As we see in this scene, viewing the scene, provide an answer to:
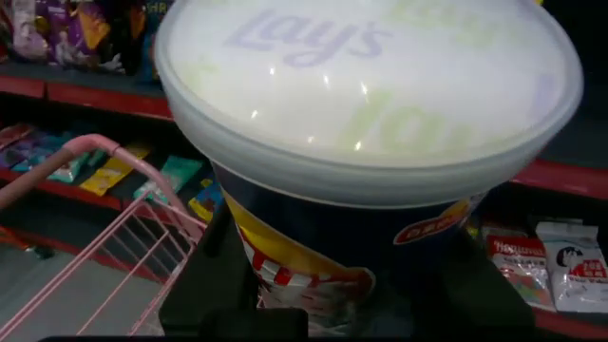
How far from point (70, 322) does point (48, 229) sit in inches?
17.14

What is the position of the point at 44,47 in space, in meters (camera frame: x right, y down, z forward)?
(-0.712, -0.355, 0.817)

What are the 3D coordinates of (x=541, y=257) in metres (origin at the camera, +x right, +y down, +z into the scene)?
(0.575, 0.195, 0.761)

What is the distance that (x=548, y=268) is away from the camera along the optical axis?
75.9 centimetres

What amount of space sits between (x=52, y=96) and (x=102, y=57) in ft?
0.551

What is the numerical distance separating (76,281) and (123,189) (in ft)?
2.210

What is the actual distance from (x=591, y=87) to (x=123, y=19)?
1.067 meters

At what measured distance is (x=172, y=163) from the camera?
3.479 ft

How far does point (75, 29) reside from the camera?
29.78 inches

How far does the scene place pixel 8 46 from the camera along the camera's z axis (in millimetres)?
863

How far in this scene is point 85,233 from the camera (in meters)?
1.362

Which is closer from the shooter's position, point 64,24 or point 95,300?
point 64,24

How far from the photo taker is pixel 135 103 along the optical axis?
0.686 m

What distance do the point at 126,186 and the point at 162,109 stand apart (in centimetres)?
49.3

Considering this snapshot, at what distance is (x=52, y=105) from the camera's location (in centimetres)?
123.9

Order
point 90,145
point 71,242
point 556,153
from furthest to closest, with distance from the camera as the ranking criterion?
point 71,242
point 90,145
point 556,153

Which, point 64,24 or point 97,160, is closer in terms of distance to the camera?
point 64,24

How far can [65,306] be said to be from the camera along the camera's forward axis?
1.289 metres

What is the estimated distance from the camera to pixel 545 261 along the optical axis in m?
0.765

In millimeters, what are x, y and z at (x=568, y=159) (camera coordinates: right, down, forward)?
(394, -30, 468)

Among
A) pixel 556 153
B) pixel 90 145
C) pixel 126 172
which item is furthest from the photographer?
pixel 126 172

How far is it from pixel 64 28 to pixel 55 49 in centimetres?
7.2

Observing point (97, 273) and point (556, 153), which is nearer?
point (556, 153)
